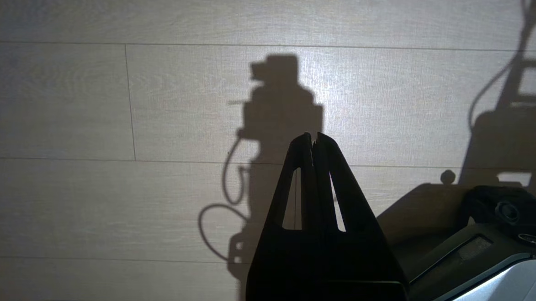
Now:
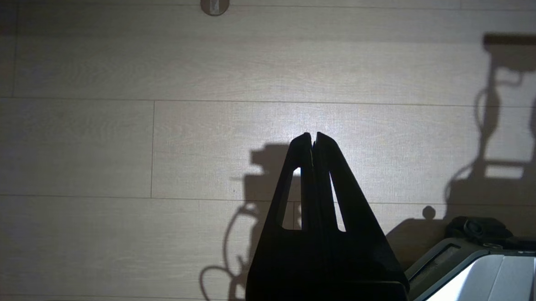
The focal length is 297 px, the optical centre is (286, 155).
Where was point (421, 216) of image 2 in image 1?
[438, 181]
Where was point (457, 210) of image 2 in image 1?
[480, 174]
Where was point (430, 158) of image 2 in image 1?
[457, 116]
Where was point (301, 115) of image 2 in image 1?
[306, 62]
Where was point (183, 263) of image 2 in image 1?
[178, 228]
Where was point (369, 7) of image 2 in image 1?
out of view
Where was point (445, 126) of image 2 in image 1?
[480, 76]
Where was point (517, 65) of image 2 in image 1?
out of view
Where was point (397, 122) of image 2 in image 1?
[422, 72]
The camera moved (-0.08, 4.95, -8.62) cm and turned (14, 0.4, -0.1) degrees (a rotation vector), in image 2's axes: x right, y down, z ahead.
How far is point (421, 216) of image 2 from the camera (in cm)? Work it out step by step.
Same point in image 1: (438, 181)
Lens distortion: small
Without the rotation = (438, 181) rotated by (-14, -0.4, 0.1) degrees = (443, 257)
Disparity in y = 257 - 216 = 41 px
Pixels from centre = 257 - 155 = 102 px
Depth = (focal length * move down - pixels from centre * move ahead) / disparity = (297 * 4.95 - 102 * (-8.62)) / 41 = (1470.15 - (-879.24)) / 41 = 2349.39 / 41 = 57.3 cm
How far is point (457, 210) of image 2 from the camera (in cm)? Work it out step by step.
Same point in image 1: (480, 174)
Lens distortion: small
Without the rotation = (480, 174) rotated by (-14, -0.4, 0.1) degrees = (486, 250)
Disparity in y = 250 - 210 = 40 px
Pixels from centre = 250 - 155 = 95 px
Depth = (focal length * move down - pixels from centre * move ahead) / disparity = (297 * 4.95 - 95 * (-8.62)) / 40 = (1470.15 - (-818.9)) / 40 = 2289.05 / 40 = 57.2 cm
